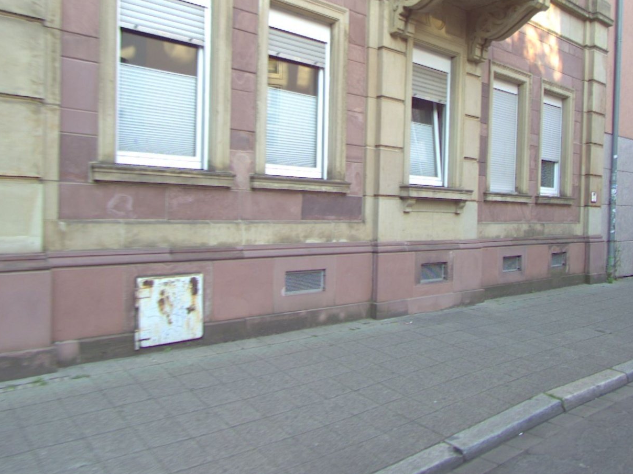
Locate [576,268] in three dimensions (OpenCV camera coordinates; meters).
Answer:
(4.93, 0.56, 10.39)

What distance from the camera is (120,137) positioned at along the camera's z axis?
4702 mm

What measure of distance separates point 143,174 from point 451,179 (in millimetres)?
4746

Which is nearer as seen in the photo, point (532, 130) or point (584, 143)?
point (532, 130)

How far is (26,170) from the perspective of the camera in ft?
12.8

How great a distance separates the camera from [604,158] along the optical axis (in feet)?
35.7

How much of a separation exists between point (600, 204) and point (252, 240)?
8415 mm

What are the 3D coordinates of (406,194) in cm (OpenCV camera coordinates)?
(117, -54, 689)

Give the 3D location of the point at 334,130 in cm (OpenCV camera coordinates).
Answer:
(21, -125, 630)

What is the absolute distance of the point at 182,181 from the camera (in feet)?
16.1

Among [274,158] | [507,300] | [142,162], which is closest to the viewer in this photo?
[142,162]

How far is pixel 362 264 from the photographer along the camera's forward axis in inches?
255

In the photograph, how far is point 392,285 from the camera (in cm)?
674

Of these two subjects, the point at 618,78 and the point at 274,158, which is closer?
the point at 274,158

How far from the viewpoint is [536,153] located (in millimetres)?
9403

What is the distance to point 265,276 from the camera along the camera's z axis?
5.54 metres

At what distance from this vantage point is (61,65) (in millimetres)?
4134

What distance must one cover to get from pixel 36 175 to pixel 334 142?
11.3ft

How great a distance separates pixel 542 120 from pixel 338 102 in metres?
4.99

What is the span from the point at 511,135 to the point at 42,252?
7807 millimetres

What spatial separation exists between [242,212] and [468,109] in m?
4.08

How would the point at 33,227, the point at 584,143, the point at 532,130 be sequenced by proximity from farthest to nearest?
the point at 584,143 > the point at 532,130 > the point at 33,227

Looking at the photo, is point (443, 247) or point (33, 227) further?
point (443, 247)
